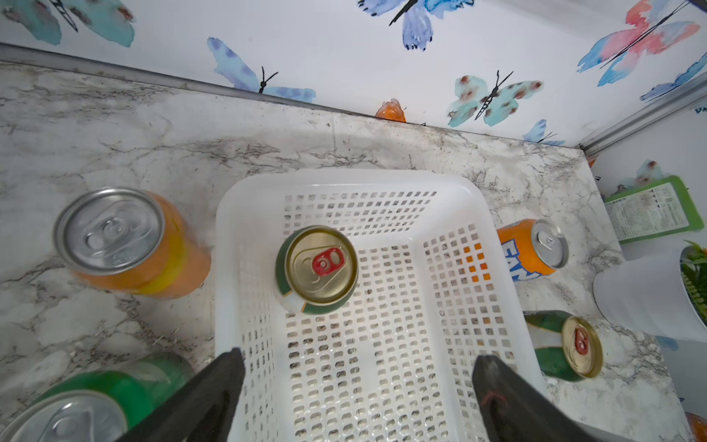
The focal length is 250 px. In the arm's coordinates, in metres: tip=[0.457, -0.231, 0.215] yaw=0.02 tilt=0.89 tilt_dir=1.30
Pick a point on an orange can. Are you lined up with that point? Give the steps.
Orange can: at (130, 245)
Going straight down, the gripper lands at: (298, 343)
Gap right in the picture ≈ -0.119 m
Gap up in the picture ≈ 0.058 m
Picture right, in the arm's axes = (cos(yaw), sin(yaw)) = (cos(0.02), sin(0.02)) = (1.000, 0.020)
Picture up, in the arm's axes = (-sin(yaw), cos(yaw)) = (-0.020, 1.000)
Move = gap right × picture right + gap up × picture up = -0.119 × (1.000, 0.020) + 0.058 × (-0.020, 1.000) = (-0.120, 0.056) m
Target = tip + move = (0.457, -0.231) + (-0.120, 0.056) = (0.337, -0.175) m
Distance to move = √((-0.120)² + 0.056²) = 0.132 m
Lined up (within 0.02 m)? 0.132 ≥ 0.02, so no
